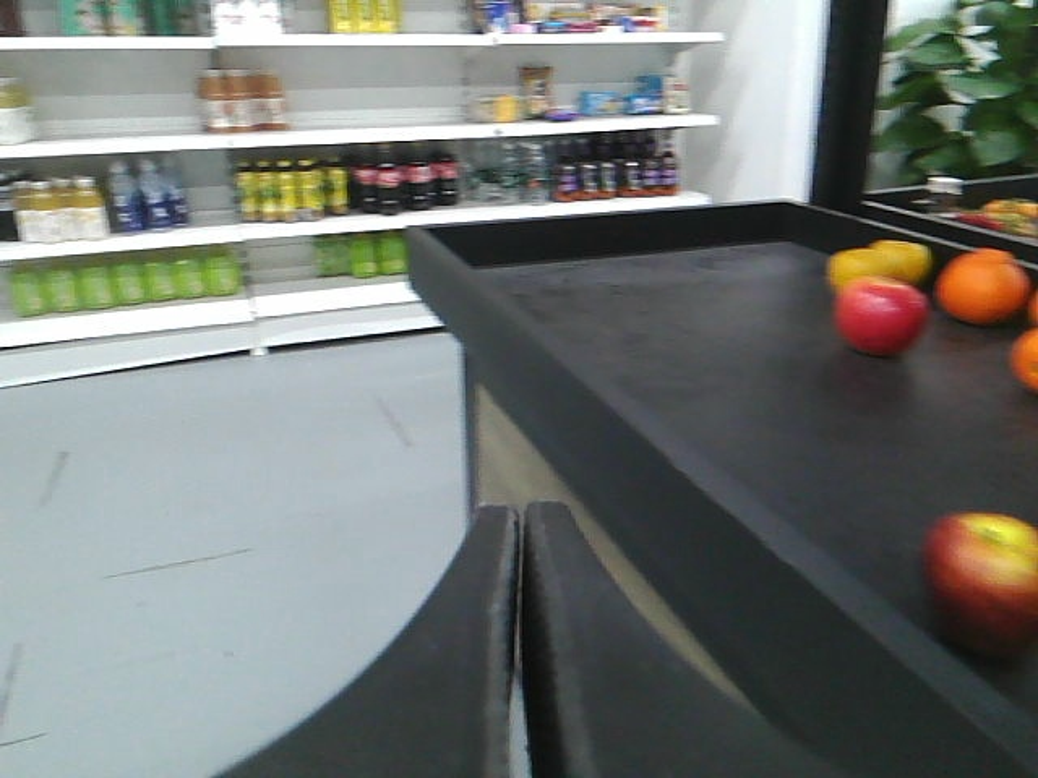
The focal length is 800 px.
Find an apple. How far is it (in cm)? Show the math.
Location: (978, 555)
Edges: (981, 512), (981, 654)
Apparent size = 654 - 512 = 142 px
Physical size ≈ 8.3 cm
Distance = focal length * physical size / apparent size = 800 * 8.3 / 142 = 46.8 cm
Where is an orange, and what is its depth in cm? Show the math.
Location: (982, 287)
Edges: (954, 258), (1010, 315)
Apparent size = sqrt((1010 - 954)^2 + (315 - 258)^2) = 80 px
Physical size ≈ 9.9 cm
Distance = focal length * physical size / apparent size = 800 * 9.9 / 80 = 99.0 cm
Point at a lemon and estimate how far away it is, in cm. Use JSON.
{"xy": [910, 258], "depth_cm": 113.8}
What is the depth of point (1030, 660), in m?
0.487
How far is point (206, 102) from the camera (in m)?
2.630
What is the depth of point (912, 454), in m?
0.728
